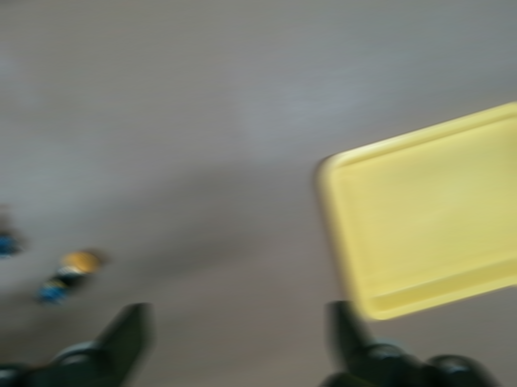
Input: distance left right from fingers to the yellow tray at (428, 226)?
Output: 10.7 in to the right
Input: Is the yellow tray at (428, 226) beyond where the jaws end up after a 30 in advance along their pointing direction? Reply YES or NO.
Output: NO
